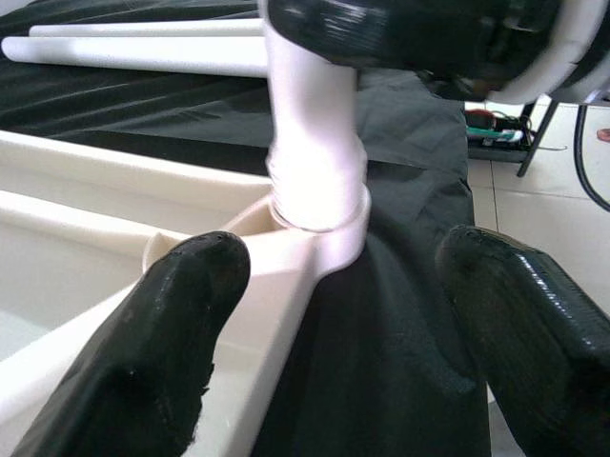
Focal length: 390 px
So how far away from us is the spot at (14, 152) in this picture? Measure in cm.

28.4 cm, roughly.

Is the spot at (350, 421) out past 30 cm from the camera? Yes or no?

No

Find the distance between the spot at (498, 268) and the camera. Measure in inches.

I'd say 2.9 in.

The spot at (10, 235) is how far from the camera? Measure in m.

Maybe 0.254 m.

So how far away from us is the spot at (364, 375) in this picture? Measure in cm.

Around 18.7 cm.

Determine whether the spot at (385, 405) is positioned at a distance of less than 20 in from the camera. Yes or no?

Yes

